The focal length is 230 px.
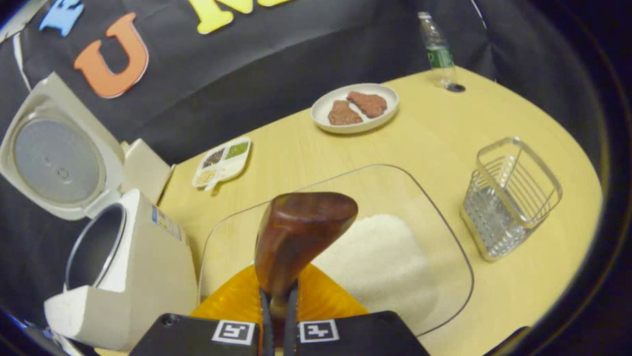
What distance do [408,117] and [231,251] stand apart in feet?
1.431

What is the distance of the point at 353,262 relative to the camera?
0.798ft

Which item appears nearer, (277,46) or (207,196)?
(207,196)

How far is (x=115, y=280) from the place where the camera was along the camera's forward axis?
0.131 meters

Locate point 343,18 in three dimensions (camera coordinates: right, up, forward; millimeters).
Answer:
(115, 537, 498)

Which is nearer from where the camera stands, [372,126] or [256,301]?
[256,301]

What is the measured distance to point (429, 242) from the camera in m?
0.227

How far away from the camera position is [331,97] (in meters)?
0.547

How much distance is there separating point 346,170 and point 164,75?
641 millimetres

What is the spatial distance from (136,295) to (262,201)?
0.275 m

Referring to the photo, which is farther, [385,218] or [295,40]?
[295,40]

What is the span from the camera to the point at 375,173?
345 mm

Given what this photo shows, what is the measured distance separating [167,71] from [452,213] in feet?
2.650

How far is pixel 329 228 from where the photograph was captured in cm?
7.5

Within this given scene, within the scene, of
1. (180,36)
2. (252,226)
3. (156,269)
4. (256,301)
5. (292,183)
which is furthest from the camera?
(180,36)

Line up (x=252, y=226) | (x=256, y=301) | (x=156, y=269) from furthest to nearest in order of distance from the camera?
(x=252, y=226) → (x=156, y=269) → (x=256, y=301)

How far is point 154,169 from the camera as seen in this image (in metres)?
0.509

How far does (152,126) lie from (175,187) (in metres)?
0.290

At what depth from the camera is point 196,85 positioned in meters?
0.557

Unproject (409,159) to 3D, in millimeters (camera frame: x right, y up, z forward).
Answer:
(156, 32, 339)

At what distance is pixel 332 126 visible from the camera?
17.39 inches

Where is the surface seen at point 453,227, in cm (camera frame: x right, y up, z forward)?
(17.3, -6.8, 22.8)

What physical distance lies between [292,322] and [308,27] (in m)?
0.717
